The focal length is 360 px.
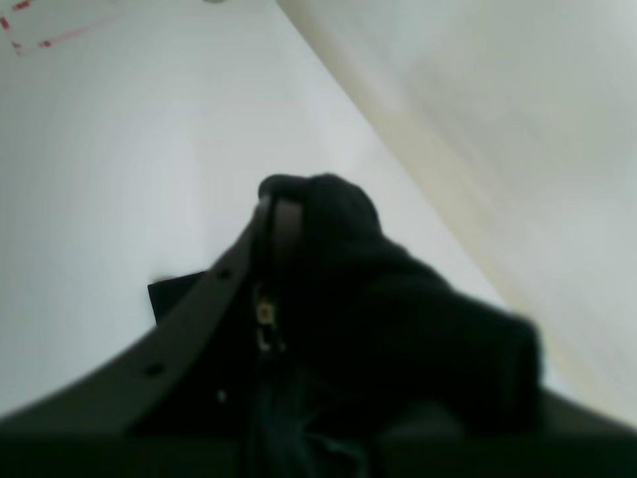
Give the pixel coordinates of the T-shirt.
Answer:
(174,291)

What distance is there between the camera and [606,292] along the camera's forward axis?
47.8cm

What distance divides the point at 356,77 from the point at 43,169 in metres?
0.468

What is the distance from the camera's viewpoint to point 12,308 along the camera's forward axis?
41.8cm

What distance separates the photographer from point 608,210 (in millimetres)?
424

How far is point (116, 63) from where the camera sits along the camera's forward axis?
519 millimetres

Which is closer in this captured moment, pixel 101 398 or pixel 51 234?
pixel 101 398

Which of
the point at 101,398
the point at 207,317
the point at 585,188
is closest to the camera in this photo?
the point at 101,398

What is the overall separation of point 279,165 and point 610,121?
384 mm

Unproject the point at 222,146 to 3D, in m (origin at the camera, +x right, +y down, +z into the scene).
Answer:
(-0.137, -0.132, 0.517)

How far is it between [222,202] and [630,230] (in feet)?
1.615

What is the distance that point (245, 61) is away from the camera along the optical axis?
1.833ft

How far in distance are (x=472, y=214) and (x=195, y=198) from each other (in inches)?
15.88

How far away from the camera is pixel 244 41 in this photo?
0.567 metres

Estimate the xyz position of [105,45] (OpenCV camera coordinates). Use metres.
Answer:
(-0.312, -0.284, 0.523)

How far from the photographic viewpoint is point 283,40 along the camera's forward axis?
0.581 metres

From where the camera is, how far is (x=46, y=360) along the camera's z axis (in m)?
0.412

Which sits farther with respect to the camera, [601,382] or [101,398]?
[601,382]
